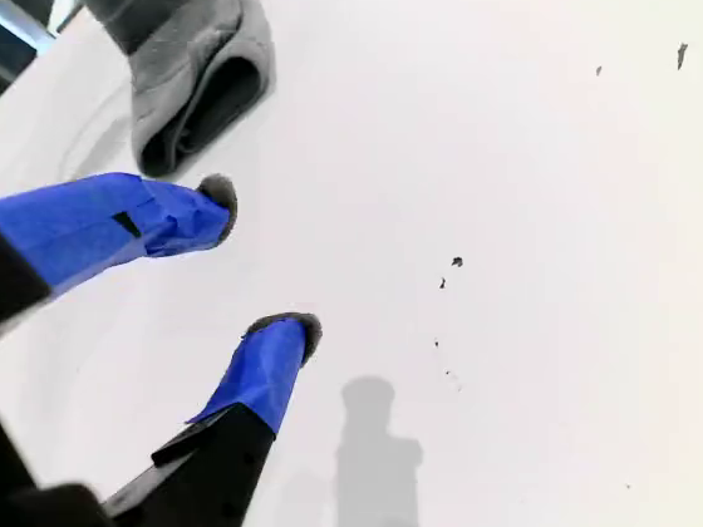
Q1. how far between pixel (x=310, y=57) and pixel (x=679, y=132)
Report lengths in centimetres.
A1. 14.0 centimetres.

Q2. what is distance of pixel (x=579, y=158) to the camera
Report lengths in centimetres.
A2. 15.1 centimetres.

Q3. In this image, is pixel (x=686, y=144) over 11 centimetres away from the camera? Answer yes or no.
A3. Yes.

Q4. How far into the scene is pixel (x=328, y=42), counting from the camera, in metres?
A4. 0.226 metres.

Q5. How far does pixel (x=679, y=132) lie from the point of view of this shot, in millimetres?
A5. 139 millimetres.

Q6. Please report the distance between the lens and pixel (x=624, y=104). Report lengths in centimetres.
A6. 14.9 centimetres.

